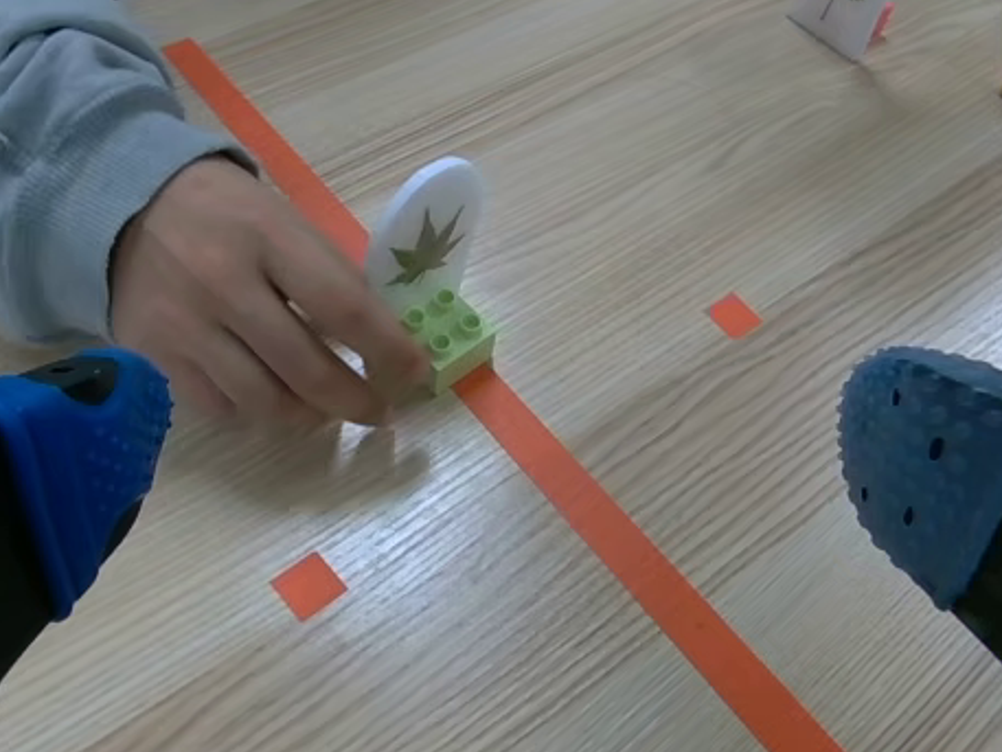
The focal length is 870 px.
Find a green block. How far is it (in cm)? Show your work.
Pixel: (446, 325)
Edges: (430, 301), (468, 372)
Apparent size = √((468 - 430)² + (372 - 301)²) = 81 px
Real size ≈ 3.4 cm
Distance = focal length · real size / apparent size = 870 · 3.4 / 81 = 36.5 cm
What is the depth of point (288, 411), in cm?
32.5
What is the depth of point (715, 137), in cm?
45.8
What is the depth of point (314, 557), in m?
0.315
